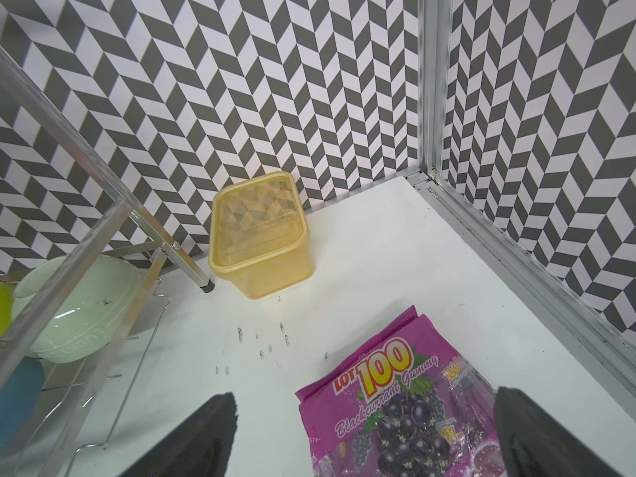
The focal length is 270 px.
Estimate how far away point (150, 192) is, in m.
0.370
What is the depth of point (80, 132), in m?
0.307
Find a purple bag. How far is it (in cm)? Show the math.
Location: (396, 414)
Opposite edges: (301, 413), (490, 387)
Span in the image = √((490 − 301)² + (413 − 387)²) = 191 px
Physical span ≈ 14.4 cm
Distance from the camera = focal length × physical span ÷ span in the image = 270 × 14.4 ÷ 191 = 20.4 cm
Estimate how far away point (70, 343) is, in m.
0.254
